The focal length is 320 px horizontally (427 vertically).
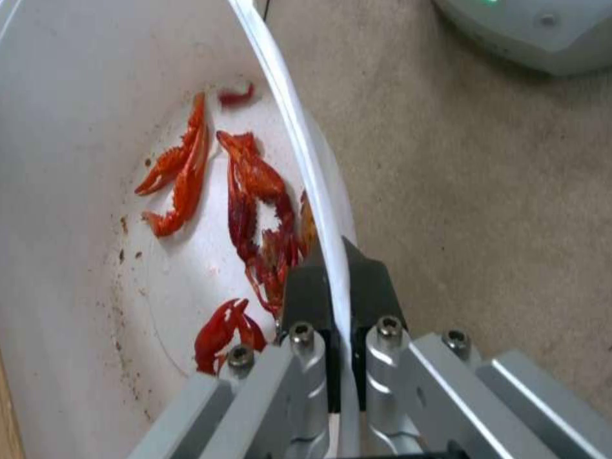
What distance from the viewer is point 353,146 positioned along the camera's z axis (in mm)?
798

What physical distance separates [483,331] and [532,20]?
428mm

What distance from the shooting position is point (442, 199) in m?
0.69

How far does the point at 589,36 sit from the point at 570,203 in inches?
8.63

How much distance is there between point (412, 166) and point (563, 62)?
28.8 cm

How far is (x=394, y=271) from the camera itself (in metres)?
0.74

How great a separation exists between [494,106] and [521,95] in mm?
47

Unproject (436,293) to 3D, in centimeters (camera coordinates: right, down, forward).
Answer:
(28.4, 10.5, 69.1)

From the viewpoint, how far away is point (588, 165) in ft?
1.85

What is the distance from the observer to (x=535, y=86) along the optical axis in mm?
606

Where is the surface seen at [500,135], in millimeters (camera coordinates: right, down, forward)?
(391, -141, 634)

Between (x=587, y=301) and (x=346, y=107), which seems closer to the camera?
(x=587, y=301)

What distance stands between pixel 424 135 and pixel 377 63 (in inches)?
7.16

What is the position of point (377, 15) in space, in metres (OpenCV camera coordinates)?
(0.176, -0.393, 0.773)

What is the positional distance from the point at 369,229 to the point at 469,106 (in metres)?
0.29

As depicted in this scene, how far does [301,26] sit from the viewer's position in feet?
2.95

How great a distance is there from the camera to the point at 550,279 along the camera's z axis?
588 mm

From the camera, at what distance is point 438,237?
0.69 m

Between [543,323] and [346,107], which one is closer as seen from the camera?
[543,323]

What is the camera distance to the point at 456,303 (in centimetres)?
66.9

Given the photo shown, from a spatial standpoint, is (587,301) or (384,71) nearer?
(587,301)
